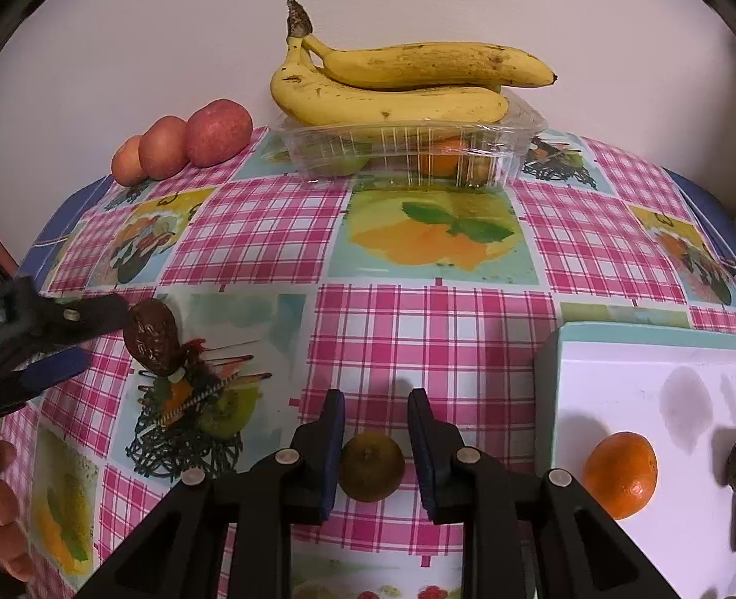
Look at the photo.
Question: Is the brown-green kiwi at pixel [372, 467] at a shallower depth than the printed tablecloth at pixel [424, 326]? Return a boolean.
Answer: True

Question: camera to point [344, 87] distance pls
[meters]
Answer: Looks like 0.178 meters.

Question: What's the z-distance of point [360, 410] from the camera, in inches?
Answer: It's 5.0 inches away.

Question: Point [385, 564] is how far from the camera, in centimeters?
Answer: Approximately 8.8 centimeters.

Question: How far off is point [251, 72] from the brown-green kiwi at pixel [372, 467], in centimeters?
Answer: They're about 39.8 centimeters apart.

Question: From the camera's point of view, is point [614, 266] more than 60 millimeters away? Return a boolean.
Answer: True

